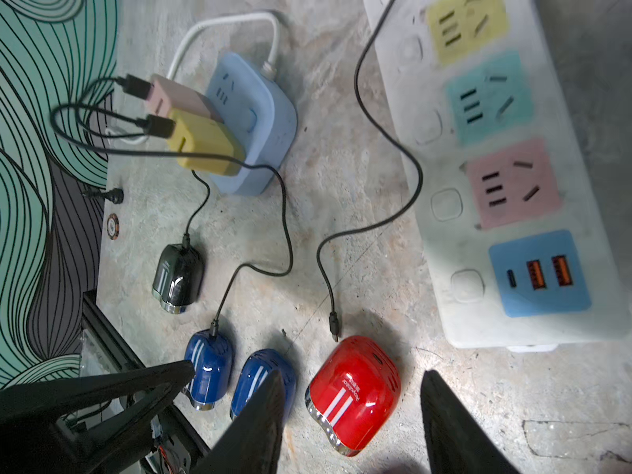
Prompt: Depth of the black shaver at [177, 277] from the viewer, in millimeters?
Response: Depth: 292 mm.

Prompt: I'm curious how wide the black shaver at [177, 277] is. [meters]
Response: My estimate is 0.050 m.

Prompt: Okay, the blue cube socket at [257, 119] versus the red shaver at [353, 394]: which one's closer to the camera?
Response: The red shaver is in front.

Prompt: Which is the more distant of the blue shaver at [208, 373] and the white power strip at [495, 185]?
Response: The blue shaver, by depth.

